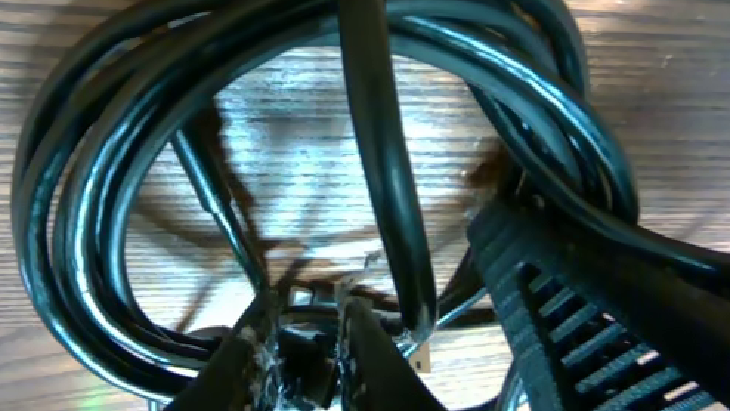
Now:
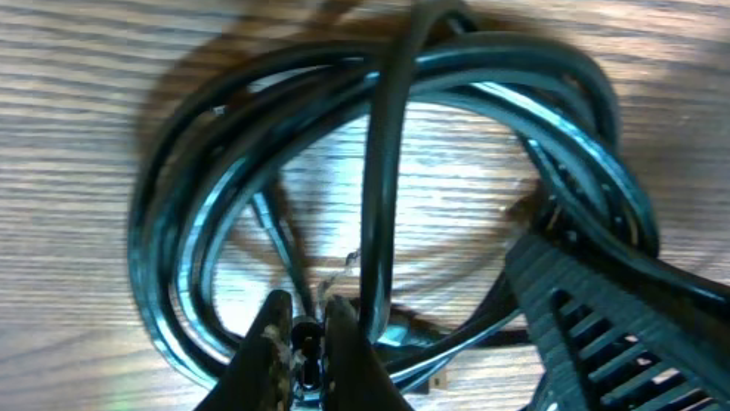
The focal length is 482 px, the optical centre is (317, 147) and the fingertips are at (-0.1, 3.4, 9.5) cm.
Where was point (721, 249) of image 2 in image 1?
[712, 210]
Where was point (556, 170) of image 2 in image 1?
[514, 124]
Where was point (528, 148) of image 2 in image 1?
[480, 99]
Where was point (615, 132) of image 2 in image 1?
[581, 76]
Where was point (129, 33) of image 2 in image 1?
out of view
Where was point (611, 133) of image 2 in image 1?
[576, 78]
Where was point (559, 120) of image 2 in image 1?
[510, 63]
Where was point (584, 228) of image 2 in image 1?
[548, 191]
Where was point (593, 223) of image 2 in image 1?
[559, 185]
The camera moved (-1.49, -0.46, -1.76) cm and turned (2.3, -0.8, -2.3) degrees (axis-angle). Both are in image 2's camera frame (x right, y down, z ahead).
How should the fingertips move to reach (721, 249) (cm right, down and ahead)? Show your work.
Same point in image 1: (712, 210)
Lens distortion: small
Without the rotation = (712, 210) rotated by (-2.3, 0.8, 2.3) degrees = (723, 247)
Disparity in x = 723 - 721 = 2 px, too small to triangulate
Estimated depth ~ 15.0 cm
Right of the camera ~ 12.8 cm
Down from the camera ~ 3.2 cm
From the fingertips = (right, down, depth) - fingertips = (12.8, 3.2, 15.0) - (-0.1, 3.4, 9.5) = (12.9, -0.2, 5.5) cm
If I closed now, would that point be between the fingertips? no
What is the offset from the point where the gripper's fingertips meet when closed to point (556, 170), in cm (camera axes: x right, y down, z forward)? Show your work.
Same point in image 1: (514, 124)
Lens distortion: small
Without the rotation = (514, 124) rotated by (-2.3, 0.8, 2.3) degrees = (522, 151)
Disparity in x = 522 - 556 = -34 px
Pixels from centre = 522 - 317 = 205 px
Depth = (focal length * move right - pixels from centre * move ahead) / disparity = (482 * (-1.49) - 205 * (-1.76)) / (-34) = (-718.18 - (-360.8)) / (-34) = -357.38 / (-34) = 10.5 cm
Right of the camera = (x - centre x) * depth / focal length = (556 - 317) * 10.5 / 482 = 5.2 cm
Down from the camera = (y - centre y) * depth / focal length = (170 - 147) * 10.5 / 482 = 0.5 cm
From the fingertips = (right, down, depth) - fingertips = (5.2, 0.5, 10.5) - (-0.1, 3.4, 9.5) = (5.3, -2.9, 1.0) cm
If I closed now, would that point be between the fingertips? no
